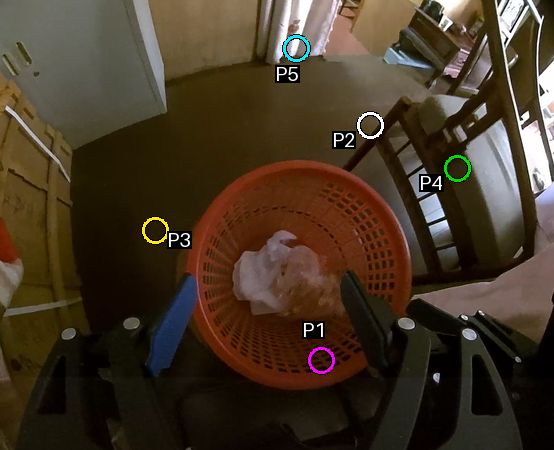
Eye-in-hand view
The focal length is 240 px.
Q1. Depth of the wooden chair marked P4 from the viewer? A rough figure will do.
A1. 0.41 metres

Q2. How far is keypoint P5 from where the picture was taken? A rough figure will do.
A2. 1.15 metres

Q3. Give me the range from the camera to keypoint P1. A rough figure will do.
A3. 0.20 metres

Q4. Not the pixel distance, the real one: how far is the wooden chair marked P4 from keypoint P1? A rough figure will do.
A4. 0.49 metres

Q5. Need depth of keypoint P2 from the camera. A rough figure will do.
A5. 1.04 metres

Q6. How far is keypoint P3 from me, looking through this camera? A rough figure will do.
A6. 0.72 metres

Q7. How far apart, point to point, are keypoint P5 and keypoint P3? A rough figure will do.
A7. 1.30 metres

